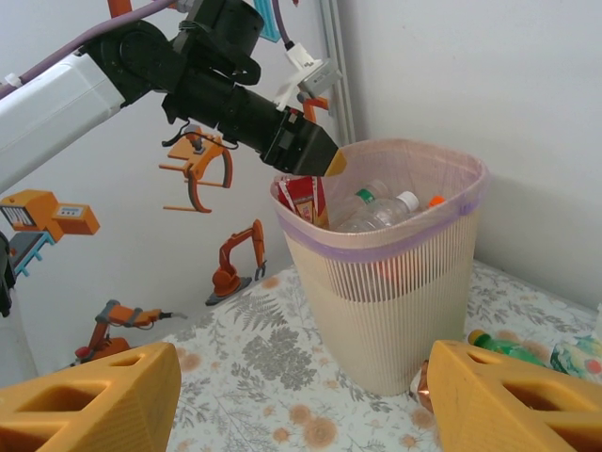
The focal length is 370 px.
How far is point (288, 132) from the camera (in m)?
0.388
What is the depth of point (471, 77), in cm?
64.7
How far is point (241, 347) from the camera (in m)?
0.683
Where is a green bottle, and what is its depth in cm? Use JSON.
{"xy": [503, 346], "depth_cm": 51.2}
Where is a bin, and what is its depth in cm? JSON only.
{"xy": [395, 312], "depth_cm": 43.9}
